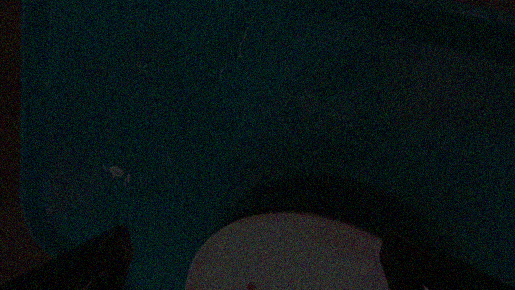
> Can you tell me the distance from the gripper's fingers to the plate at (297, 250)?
~8.7 cm
